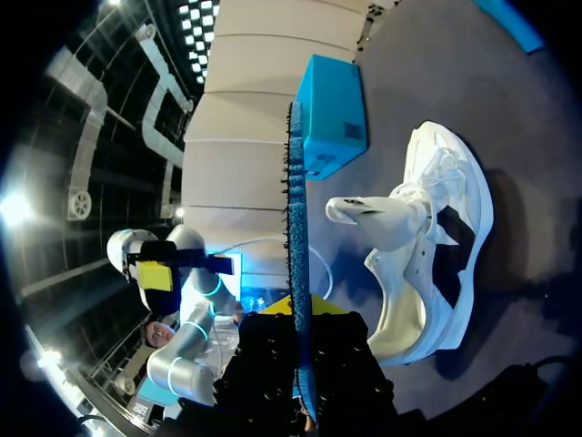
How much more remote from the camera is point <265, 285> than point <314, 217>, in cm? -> 127.4 cm
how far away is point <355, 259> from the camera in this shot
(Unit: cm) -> 45.8 cm
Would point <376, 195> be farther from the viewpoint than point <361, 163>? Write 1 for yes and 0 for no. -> 0
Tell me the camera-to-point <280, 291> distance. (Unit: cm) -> 219.2 cm
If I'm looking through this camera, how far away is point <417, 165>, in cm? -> 17.8 cm
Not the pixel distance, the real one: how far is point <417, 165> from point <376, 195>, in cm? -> 20.0 cm
